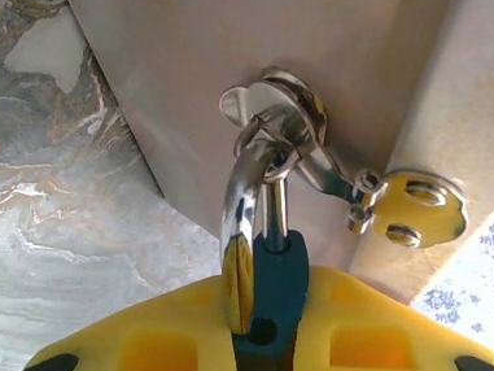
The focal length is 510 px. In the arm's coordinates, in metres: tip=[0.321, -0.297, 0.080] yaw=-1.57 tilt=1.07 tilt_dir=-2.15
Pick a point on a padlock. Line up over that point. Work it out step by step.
Padlock: pixel (279, 289)
Where the gripper would land: (27, 142)
Error right in the picture ≈ -0.002 m
Error up in the picture ≈ 0.021 m, after correcting for the viewing angle (in raw pixels, the point is below the landing spot)
Picture right, in the arm's axes = (cos(yaw), sin(yaw)) = (cos(-1.57), sin(-1.57)) = (0.001, -1.000)
Picture up, in the arm's axes = (-sin(yaw), cos(yaw)) = (1.000, 0.001)
Move = error right × picture right + error up × picture up = -0.002 × (0.001, -1.000) + 0.021 × (1.000, 0.001) = (0.021, 0.002) m
New position = tip + move = (0.321, -0.297) + (0.021, 0.002) = (0.342, -0.295) m
Length of the move = √(0.021² + 0.002²) = 0.021 m
Lined up before moving (within 0.02 m)? 0.021 ≥ 0.02, so no
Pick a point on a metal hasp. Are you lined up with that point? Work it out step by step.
Metal hasp: pixel (412, 208)
Where the gripper would land: (27, 142)
Error right in the picture ≈ 0.013 m
Error up in the picture ≈ 0.035 m, after correcting for the viewing angle (in raw pixels, the point is below the landing spot)
Picture right, in the arm's axes = (cos(yaw), sin(yaw)) = (cos(-1.57), sin(-1.57)) = (0.001, -1.000)
Picture up, in the arm's axes = (-sin(yaw), cos(yaw)) = (1.000, 0.001)
Move = error right × picture right + error up × picture up = 0.013 × (0.001, -1.000) + 0.035 × (1.000, 0.001) = (0.035, -0.013) m
New position = tip + move = (0.321, -0.297) + (0.035, -0.013) = (0.356, -0.310) m
Length of the move = √(0.035² + (-0.013)²) = 0.037 m
Lined up (within 0.02 m)? 0.037 ≥ 0.02, so no
